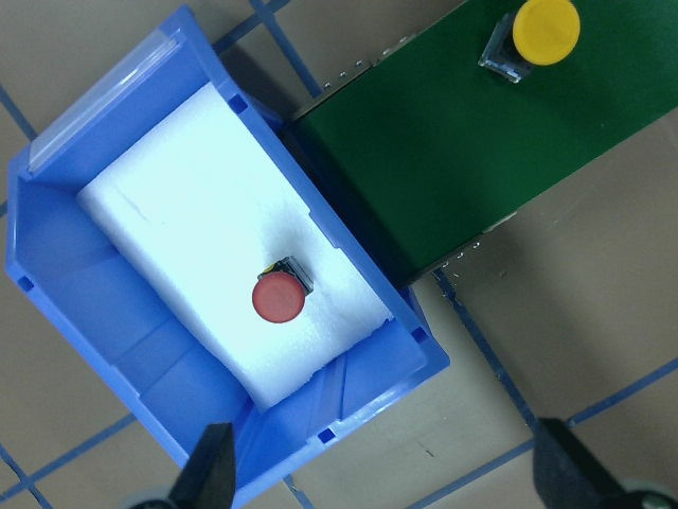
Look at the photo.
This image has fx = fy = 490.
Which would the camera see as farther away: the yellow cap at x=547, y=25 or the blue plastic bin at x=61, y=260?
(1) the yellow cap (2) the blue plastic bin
2

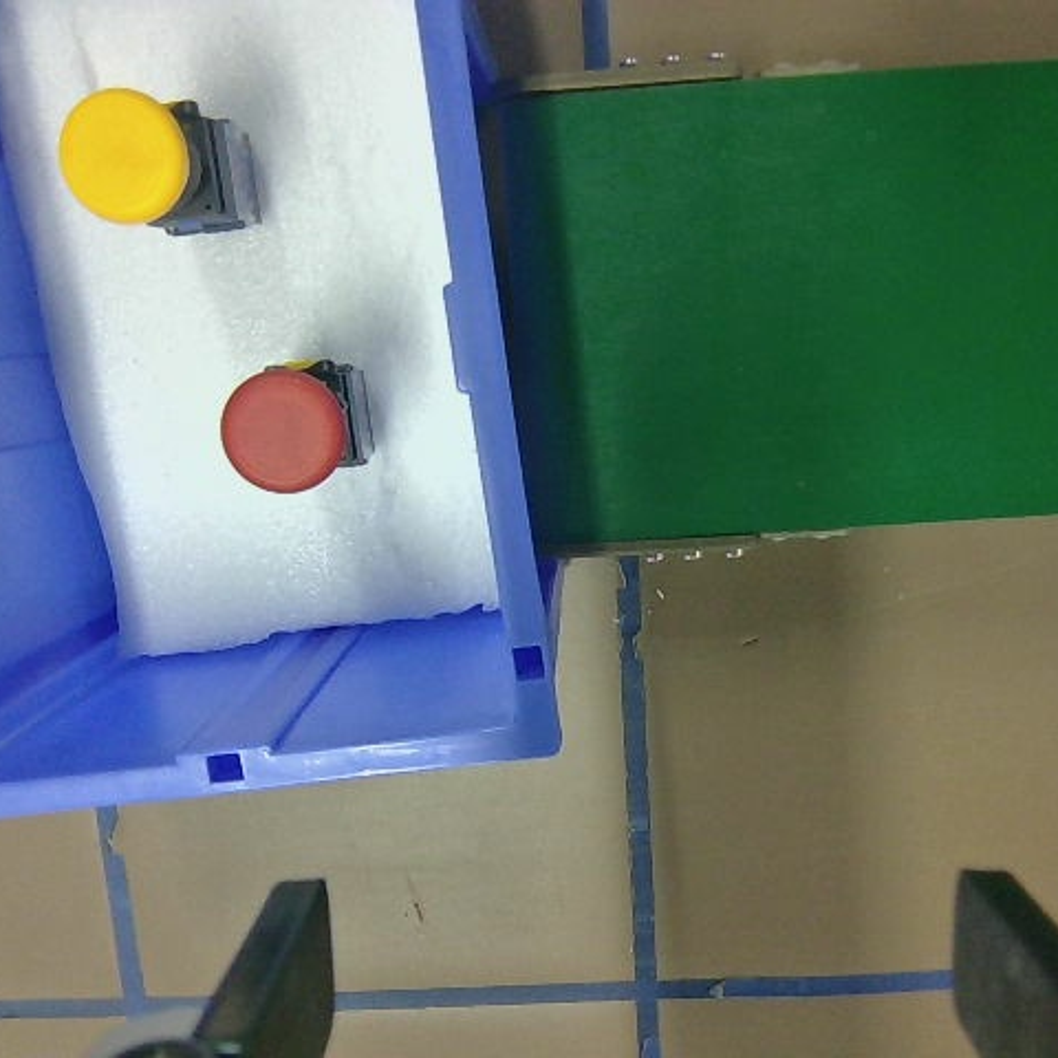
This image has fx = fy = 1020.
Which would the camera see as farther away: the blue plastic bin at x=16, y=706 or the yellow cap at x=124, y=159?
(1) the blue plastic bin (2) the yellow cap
1

